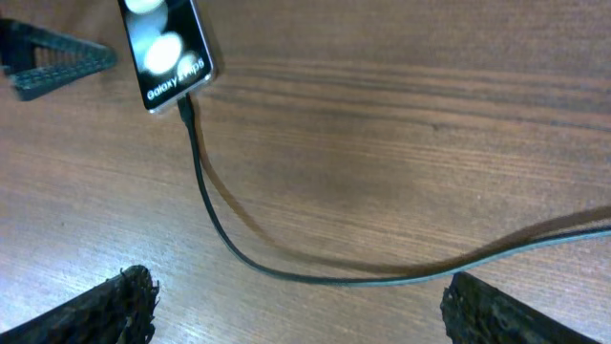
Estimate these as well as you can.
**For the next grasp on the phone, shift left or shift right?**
left

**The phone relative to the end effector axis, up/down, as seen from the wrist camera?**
up 6.0 cm

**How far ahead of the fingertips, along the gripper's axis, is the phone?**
20.7 cm

